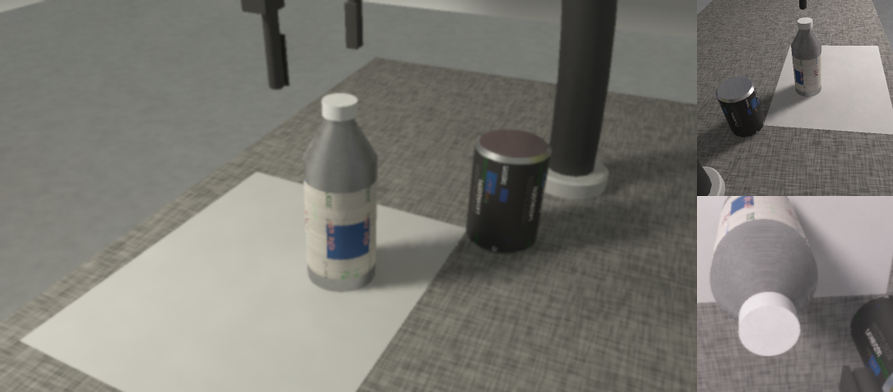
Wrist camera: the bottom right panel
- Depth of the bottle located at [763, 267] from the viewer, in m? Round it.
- Approximately 0.19 m
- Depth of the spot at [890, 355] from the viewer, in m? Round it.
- Approximately 0.31 m
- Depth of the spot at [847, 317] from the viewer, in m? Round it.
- Approximately 0.39 m
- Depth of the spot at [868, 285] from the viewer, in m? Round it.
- Approximately 0.38 m
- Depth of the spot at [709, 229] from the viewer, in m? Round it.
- Approximately 0.32 m
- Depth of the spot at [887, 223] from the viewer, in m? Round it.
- Approximately 0.35 m
